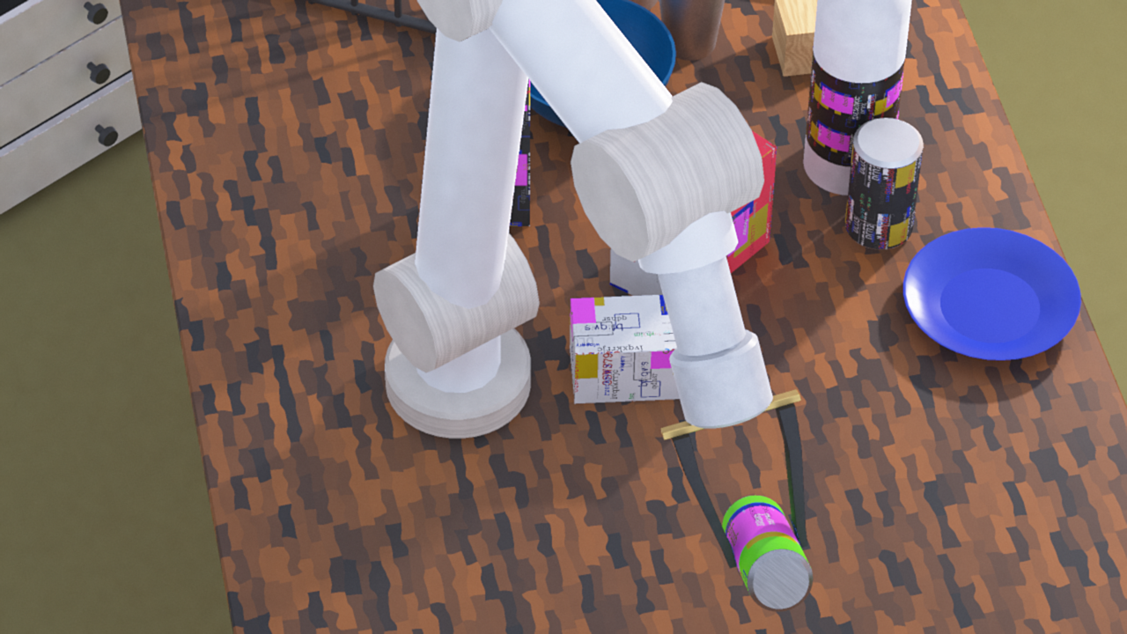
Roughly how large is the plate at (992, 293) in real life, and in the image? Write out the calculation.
True size ≈ 16.7 cm
Edges: (903, 293), (1079, 293)
Size in the image = 1079 - 903 = 176 px
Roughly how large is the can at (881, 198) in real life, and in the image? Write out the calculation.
True size ≈ 13.2 cm
Edges: (876, 249), (890, 119)
Size in the image = √((890 - 876)² + (249 - 119)²) = 131 px
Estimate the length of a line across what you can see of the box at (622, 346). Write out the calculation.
True size ≈ 9.6 cm
Edges: (621, 297), (625, 401)
Size in the image = √((625 - 621)² + (401 - 297)²) = 104 px
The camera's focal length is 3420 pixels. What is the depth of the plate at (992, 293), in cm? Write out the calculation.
Distance = focal length · true size / size in the image = 3420 · 16.7 / 176 = 324.5 cm
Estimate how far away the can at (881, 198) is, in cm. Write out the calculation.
Distance = focal length · true size / size in the image = 3420 · 13.2 / 131 = 344.6 cm
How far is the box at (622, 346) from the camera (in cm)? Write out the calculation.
Distance = focal length · true size / size in the image = 3420 · 9.6 / 104 = 315.7 cm
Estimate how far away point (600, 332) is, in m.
3.144
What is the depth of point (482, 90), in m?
2.792
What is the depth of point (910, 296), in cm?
324.5
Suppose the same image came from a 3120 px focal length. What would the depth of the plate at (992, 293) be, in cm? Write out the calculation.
Distance = focal length · true size / size in the image = 3120 · 16.7 / 176 = 296.0 cm
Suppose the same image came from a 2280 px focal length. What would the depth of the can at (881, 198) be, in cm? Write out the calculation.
Distance = focal length · true size / size in the image = 2280 · 13.2 / 131 = 229.7 cm
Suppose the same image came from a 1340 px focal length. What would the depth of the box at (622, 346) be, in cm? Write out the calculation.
Distance = focal length · true size / size in the image = 1340 · 9.6 / 104 = 123.7 cm
